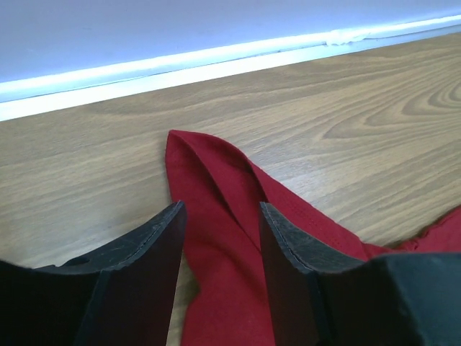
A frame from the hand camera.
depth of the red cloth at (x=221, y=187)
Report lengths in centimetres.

19.1 cm

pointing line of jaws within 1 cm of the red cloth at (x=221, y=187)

no

